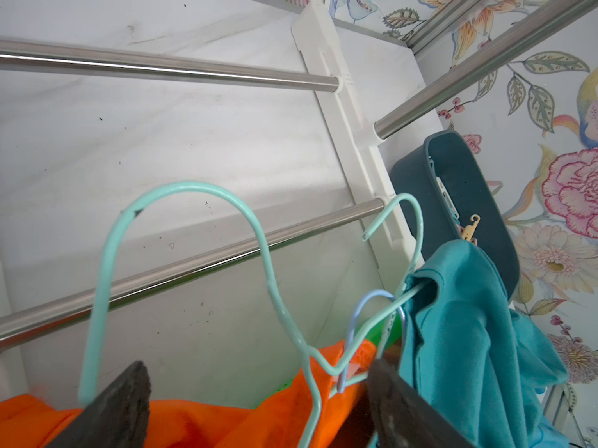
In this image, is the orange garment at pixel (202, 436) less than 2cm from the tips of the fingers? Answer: no
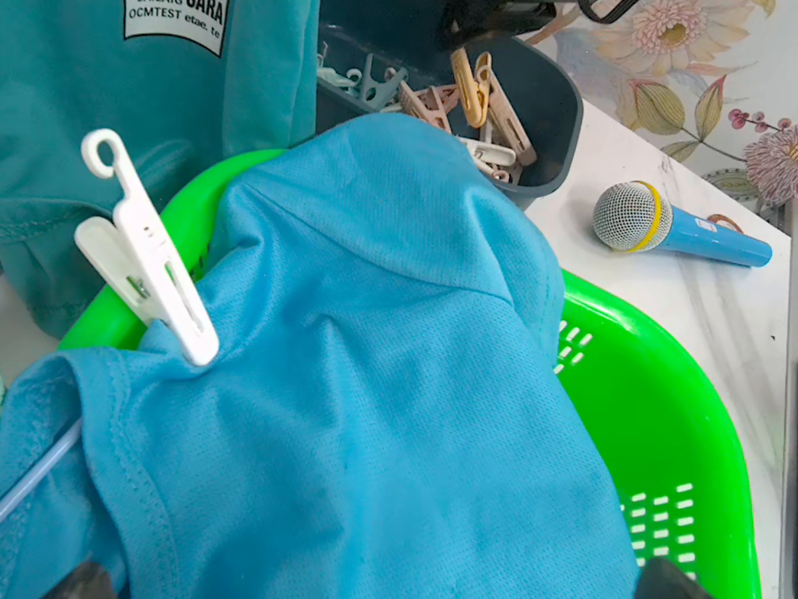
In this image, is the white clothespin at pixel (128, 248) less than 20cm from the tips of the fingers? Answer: yes
